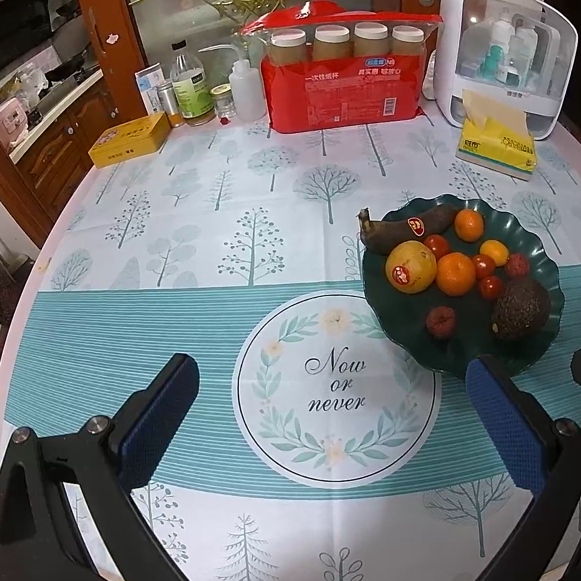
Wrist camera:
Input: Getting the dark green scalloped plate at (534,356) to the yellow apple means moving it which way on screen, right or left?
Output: Left.
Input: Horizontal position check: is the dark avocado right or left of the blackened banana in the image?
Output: Right.
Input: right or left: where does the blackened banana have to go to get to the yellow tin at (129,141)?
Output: Left.
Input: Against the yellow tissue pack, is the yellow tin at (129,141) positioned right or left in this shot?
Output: Left.
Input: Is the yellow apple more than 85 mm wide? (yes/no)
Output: No.
